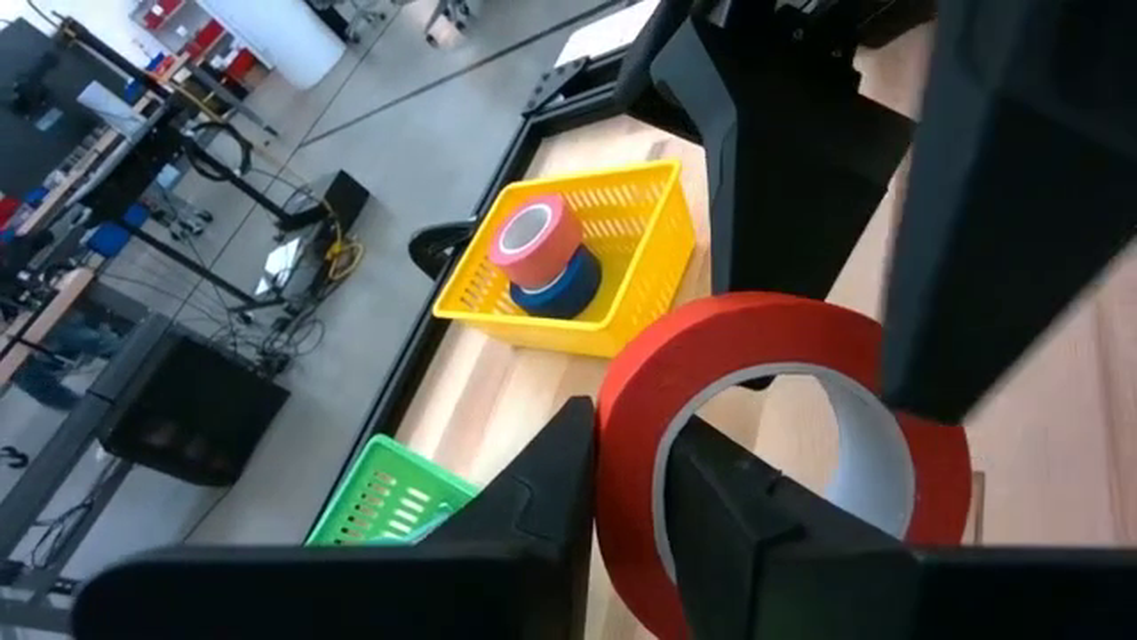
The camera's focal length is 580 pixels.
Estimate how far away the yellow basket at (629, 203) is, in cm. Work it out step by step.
True size ≈ 17.1 cm
Opposite edges: (445, 288), (692, 249)
Size in the image = √((692 - 445)² + (288 - 249)²) = 250 px
Distance from the camera = focal length × true size / size in the image = 580 × 17.1 / 250 = 39.7 cm
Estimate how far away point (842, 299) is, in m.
0.312
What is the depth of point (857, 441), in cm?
10.4
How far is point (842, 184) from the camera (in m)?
0.106
